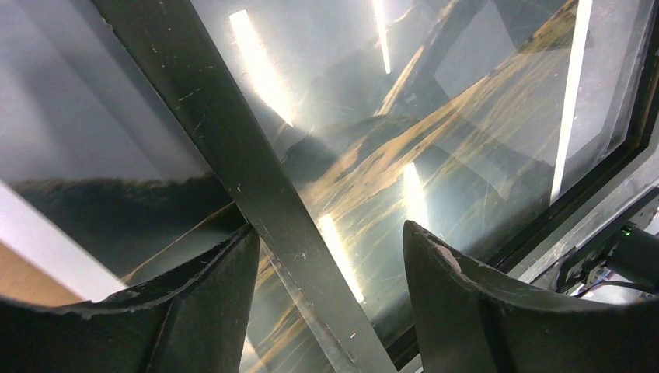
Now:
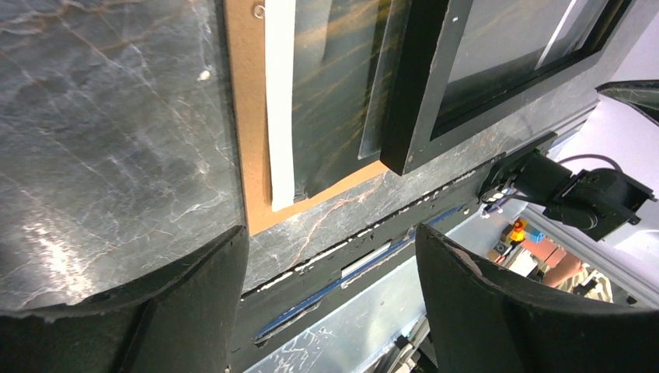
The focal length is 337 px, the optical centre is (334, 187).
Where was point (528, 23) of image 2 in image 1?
[500, 202]
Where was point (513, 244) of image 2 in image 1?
out of view
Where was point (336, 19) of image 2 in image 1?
[264, 354]
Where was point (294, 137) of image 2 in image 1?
out of view
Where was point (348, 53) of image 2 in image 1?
[288, 356]
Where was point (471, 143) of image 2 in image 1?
hidden
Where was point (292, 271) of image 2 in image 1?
out of view
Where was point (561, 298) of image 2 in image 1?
on the gripper
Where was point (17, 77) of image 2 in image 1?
out of view
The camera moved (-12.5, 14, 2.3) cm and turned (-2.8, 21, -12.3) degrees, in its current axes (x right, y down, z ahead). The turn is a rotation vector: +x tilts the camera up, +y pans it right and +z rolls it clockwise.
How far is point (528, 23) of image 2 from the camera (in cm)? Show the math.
Match in image 1: (500, 202)
Lens distortion: small
Corrected for the turn = (500, 202) rotated by (2.8, -21, 12.3) degrees = (361, 204)
Shift in y = 204 - 23 = 181 px
Pixels from centre = 204 - 187 = 17 px
Depth = (focal length * move down - pixels from centre * move ahead) / shift = (337 * 14 - 17 * 2.3) / 181 = (4718 - 39.1) / 181 = 4678.9 / 181 = 25.9 cm
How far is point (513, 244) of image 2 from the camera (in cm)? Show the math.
Match in image 1: out of view, so can't triangulate
Depth: about 91.4 cm
